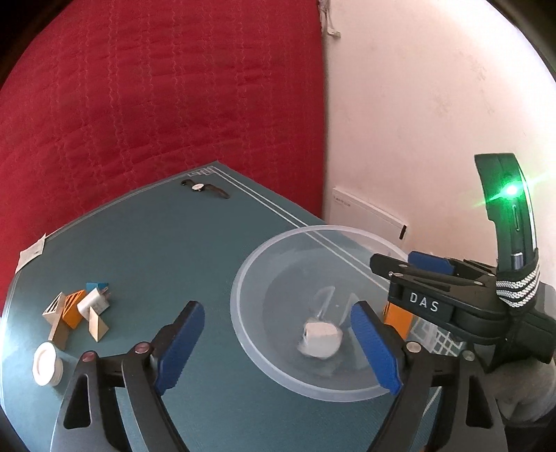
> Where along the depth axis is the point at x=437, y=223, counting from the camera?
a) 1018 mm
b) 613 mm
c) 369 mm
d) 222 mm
b
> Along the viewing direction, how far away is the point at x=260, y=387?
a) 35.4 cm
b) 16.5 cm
b
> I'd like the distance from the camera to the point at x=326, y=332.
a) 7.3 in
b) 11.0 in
a
